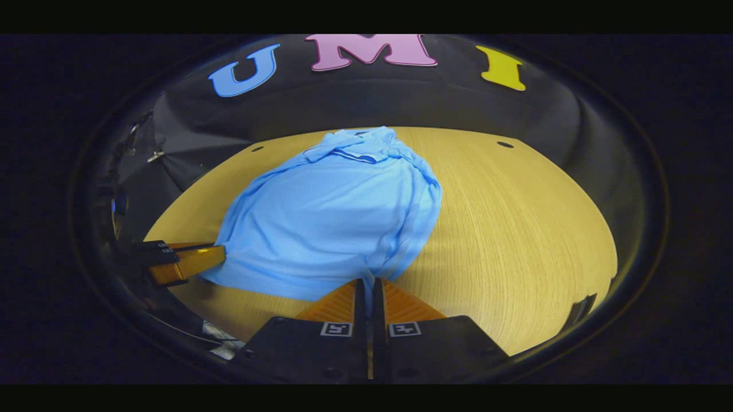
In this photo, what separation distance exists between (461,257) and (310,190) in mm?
243

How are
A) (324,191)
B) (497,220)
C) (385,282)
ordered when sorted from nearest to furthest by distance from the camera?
(385,282) → (497,220) → (324,191)

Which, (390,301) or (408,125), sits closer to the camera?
(390,301)

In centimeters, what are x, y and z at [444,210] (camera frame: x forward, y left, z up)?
(21.3, -10.2, 1.4)

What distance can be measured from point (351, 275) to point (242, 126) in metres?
0.887

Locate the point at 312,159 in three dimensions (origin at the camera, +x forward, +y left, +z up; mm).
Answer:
(354, 123, 154)

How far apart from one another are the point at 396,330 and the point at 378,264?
0.339ft

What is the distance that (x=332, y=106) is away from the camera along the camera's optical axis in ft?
1.553

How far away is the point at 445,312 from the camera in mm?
123

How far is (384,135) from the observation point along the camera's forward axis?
0.430 metres

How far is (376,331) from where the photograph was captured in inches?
2.75

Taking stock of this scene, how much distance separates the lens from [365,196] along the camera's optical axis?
0.247 m

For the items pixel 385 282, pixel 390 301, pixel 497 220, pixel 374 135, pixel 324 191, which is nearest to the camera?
pixel 390 301

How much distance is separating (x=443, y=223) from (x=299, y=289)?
18.4 cm

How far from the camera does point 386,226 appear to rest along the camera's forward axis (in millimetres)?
204

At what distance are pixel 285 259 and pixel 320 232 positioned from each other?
5.7 cm

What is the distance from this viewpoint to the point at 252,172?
380mm

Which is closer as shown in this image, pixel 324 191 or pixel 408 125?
pixel 324 191

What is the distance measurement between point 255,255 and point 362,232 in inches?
5.52

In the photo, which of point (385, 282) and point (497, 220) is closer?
point (385, 282)

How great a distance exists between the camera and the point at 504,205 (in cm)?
20.7

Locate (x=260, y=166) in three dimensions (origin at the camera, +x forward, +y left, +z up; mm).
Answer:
(401, 306, 173)

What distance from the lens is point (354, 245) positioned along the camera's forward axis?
18.8 centimetres
